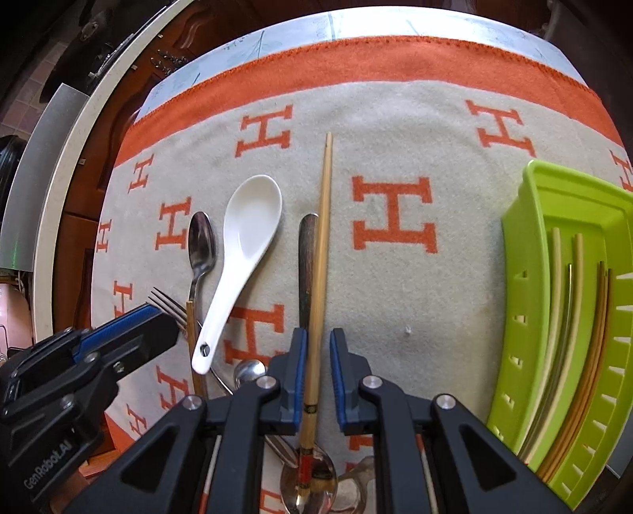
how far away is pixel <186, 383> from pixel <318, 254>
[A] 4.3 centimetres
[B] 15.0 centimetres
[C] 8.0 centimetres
B
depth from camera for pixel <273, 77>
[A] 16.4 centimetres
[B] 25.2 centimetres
A
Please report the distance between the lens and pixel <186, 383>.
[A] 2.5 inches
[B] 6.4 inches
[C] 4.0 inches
B
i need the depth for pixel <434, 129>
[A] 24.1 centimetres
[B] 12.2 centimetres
B
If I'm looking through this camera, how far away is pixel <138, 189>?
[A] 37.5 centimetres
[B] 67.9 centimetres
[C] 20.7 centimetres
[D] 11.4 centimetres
C
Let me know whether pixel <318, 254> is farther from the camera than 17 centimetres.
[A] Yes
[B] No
B
